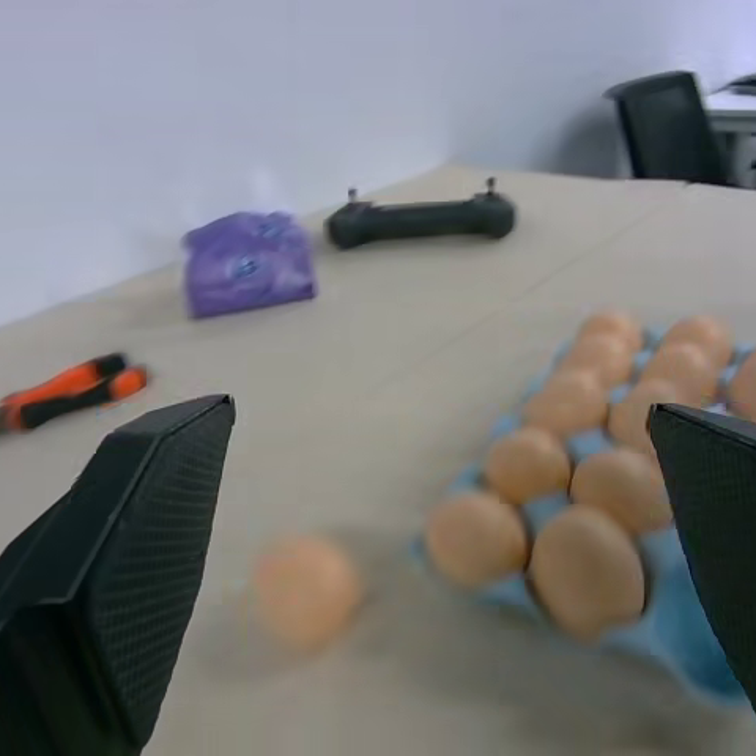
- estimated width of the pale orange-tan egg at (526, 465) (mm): 36
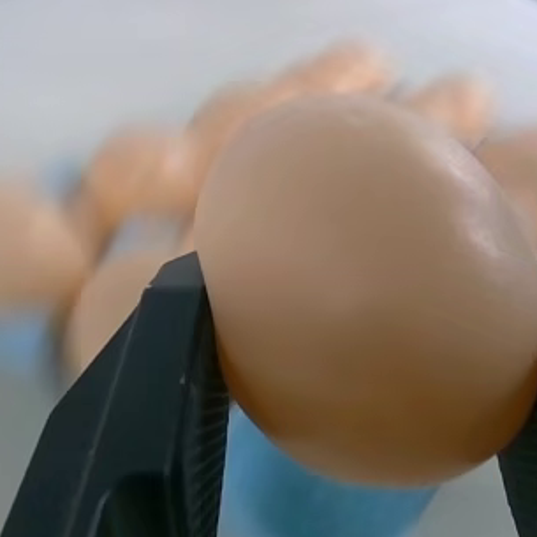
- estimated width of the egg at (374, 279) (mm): 37
